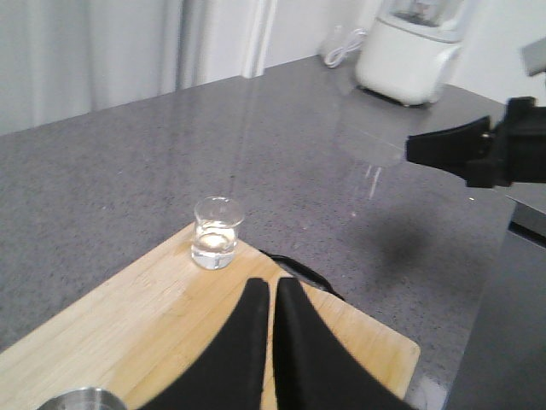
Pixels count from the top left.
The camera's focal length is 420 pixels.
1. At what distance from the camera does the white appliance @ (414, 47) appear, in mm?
952 millimetres
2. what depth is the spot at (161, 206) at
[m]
0.53 metres
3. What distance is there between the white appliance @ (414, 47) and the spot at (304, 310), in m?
0.97 metres
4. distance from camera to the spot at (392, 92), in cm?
101 centimetres
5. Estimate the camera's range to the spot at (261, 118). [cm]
81 centimetres
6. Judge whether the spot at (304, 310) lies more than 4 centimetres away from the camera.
Yes
